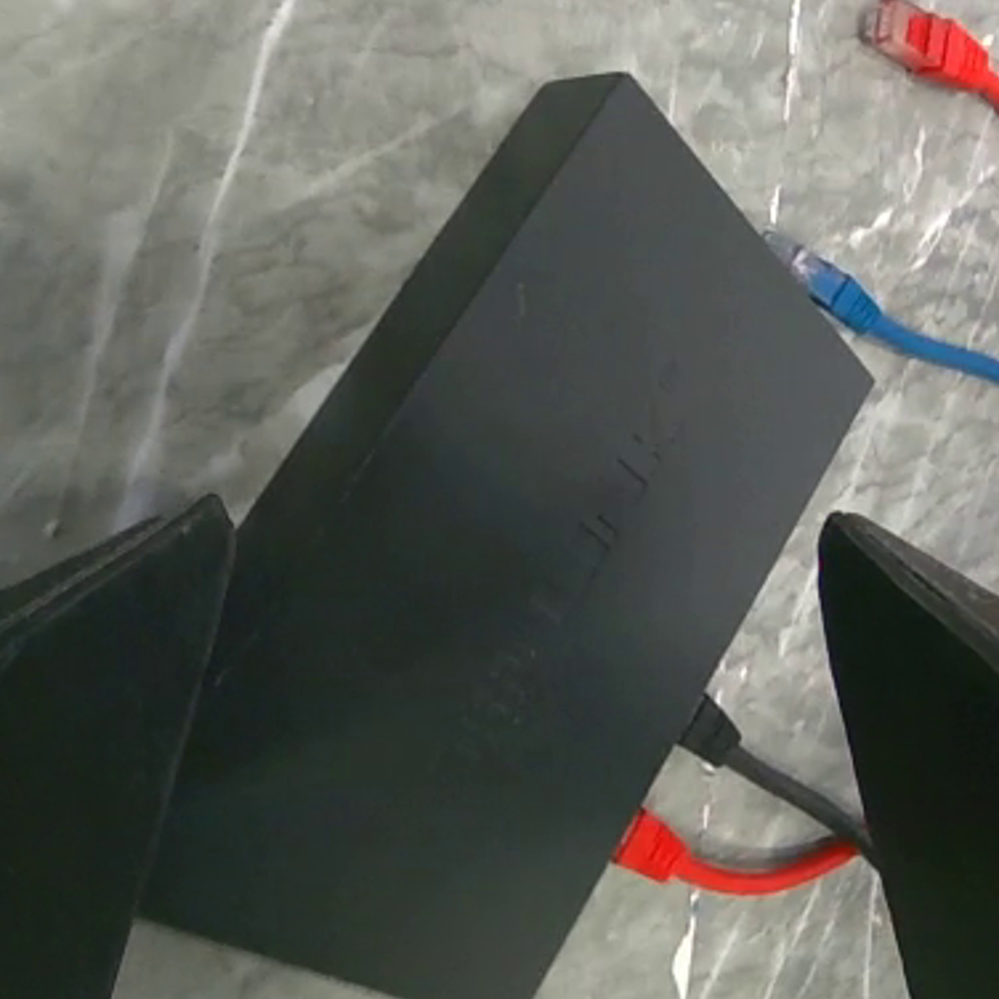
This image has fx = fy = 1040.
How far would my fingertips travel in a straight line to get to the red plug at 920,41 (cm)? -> 17.5
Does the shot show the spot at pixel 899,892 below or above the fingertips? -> below
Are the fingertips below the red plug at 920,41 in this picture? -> yes
